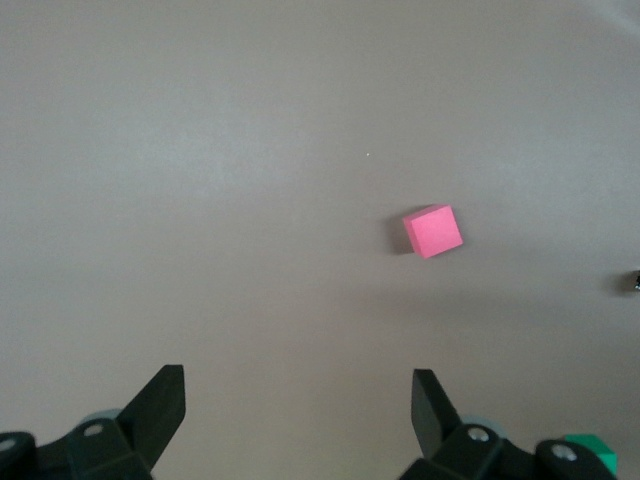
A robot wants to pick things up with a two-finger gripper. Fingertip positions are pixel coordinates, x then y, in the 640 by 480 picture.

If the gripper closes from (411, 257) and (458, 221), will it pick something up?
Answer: Yes

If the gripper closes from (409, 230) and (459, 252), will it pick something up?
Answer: No

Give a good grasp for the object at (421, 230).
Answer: [[404, 240], [456, 220]]

